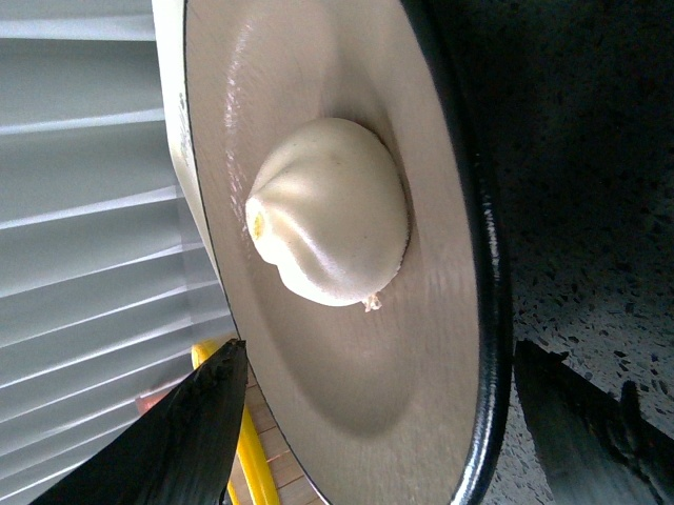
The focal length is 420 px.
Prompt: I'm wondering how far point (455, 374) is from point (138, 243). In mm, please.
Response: About 785 millimeters, straight-line.

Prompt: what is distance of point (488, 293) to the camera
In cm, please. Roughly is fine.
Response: I'd estimate 6 centimeters.

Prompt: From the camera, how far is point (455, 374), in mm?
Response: 84 millimeters.

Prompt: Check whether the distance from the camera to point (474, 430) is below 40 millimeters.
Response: No.

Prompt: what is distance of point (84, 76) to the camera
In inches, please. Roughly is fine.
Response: I'd say 21 inches.

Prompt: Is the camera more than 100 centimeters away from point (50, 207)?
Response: No.

